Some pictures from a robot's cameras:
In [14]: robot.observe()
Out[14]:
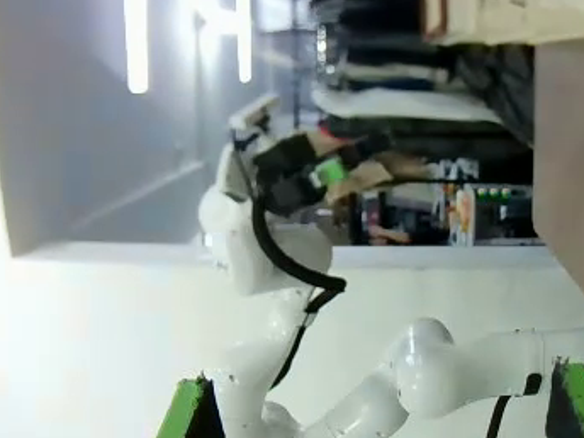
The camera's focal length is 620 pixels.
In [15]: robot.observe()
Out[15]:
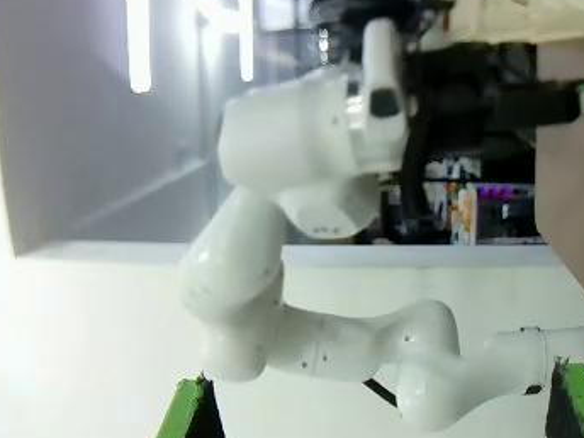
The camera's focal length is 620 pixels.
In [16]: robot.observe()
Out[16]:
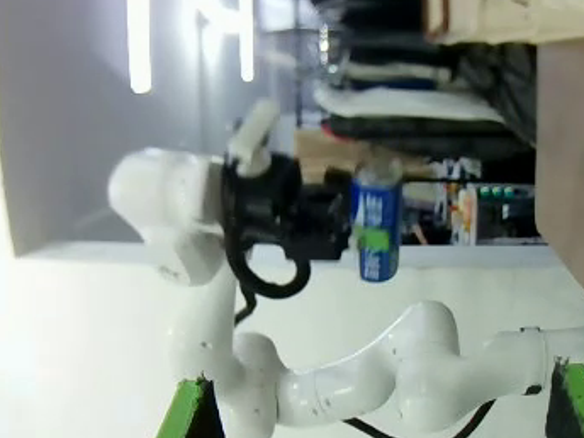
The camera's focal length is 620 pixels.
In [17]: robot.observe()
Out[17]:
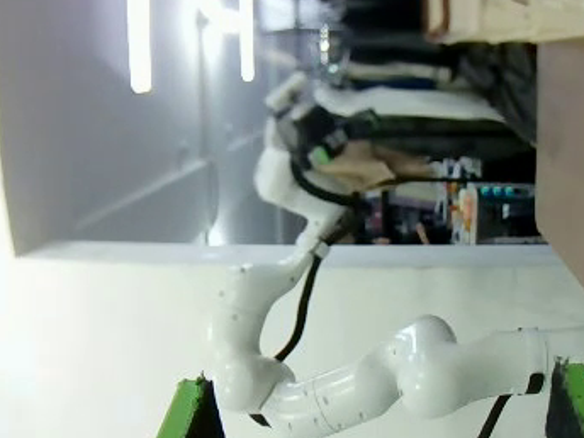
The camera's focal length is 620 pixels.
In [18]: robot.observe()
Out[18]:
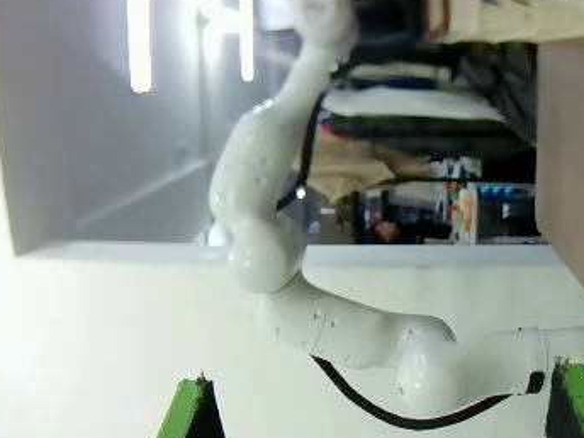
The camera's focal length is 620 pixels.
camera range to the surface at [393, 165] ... 2.0 metres
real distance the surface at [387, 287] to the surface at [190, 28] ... 2.3 metres
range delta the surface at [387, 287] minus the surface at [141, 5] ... -1.0 metres
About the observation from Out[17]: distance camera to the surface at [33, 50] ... 2.1 metres
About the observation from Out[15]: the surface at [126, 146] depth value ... 2.9 metres
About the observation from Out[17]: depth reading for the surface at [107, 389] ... 2.1 metres
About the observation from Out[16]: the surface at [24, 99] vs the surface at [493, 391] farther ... the surface at [24, 99]
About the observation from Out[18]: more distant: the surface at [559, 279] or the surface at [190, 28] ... the surface at [190, 28]
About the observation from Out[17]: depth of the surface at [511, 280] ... 1.9 metres
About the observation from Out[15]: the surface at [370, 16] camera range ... 1.9 metres
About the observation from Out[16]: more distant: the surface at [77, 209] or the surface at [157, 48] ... the surface at [157, 48]
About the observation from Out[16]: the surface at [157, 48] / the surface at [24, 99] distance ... 1.2 metres
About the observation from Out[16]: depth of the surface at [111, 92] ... 2.7 metres
